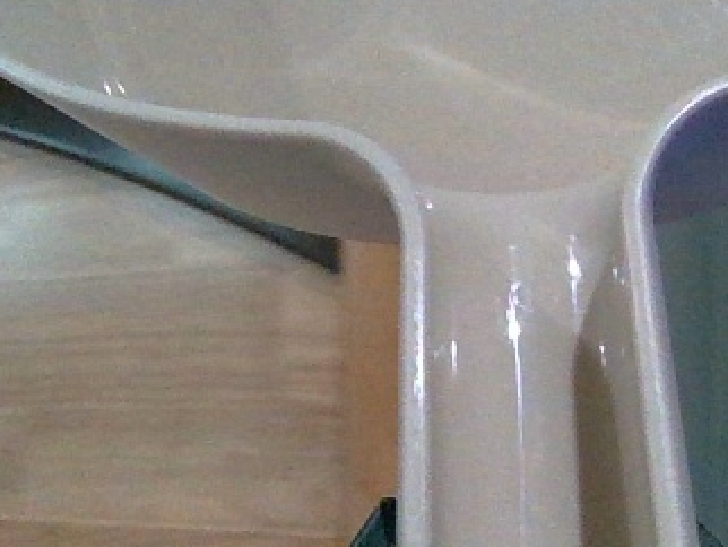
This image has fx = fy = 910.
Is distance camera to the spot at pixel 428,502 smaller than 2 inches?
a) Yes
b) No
b
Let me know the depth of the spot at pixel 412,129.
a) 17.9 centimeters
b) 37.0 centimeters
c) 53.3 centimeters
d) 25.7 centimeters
a
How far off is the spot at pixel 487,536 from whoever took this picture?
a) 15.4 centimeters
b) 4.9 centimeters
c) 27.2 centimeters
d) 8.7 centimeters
d
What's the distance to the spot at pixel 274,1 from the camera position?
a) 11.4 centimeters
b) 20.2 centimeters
b
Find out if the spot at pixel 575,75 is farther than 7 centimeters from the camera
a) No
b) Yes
b
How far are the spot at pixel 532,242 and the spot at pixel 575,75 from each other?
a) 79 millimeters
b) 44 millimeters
a
